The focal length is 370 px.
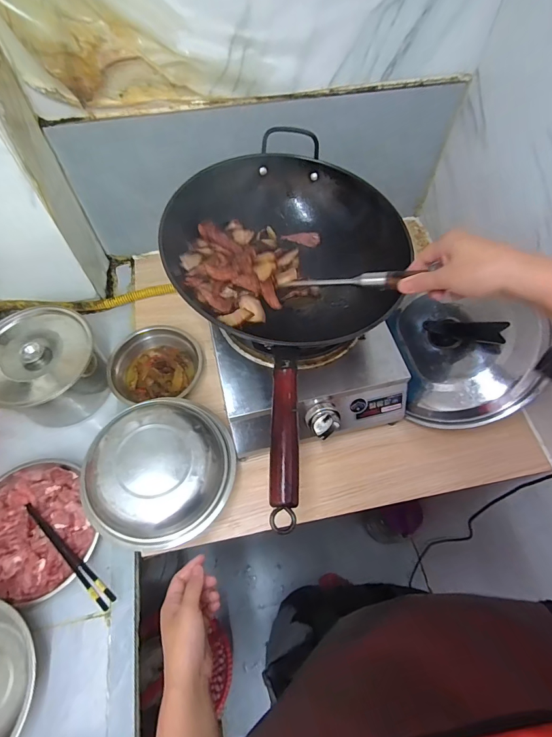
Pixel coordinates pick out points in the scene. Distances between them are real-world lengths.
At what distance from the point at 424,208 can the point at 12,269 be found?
3.071ft

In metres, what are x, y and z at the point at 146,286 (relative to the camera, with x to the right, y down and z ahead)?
(-0.297, -0.188, 0.856)

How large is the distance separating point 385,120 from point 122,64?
49.2 cm

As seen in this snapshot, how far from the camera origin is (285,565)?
1376 mm

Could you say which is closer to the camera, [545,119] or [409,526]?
[545,119]

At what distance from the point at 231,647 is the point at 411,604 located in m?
1.213

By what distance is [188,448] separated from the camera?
0.565 m

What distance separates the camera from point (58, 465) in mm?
628

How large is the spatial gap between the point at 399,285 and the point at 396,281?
0.011 metres

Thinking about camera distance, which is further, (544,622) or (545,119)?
(545,119)

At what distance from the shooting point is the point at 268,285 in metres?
0.550

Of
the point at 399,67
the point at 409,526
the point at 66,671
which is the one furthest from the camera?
the point at 409,526

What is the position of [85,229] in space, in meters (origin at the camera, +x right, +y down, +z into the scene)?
(-0.402, -0.293, 0.786)

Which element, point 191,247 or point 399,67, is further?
point 399,67

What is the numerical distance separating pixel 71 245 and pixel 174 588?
2.054 feet

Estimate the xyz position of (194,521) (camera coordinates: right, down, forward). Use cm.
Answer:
(-12.3, 23.2, 56.5)

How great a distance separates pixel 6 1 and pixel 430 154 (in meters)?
0.761

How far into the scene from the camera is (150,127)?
689mm

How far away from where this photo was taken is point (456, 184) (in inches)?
30.62

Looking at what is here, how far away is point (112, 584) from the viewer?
1.883 feet

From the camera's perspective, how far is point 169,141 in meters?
0.711

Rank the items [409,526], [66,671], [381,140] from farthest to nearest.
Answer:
[409,526] > [381,140] > [66,671]

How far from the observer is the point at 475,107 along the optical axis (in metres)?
0.694
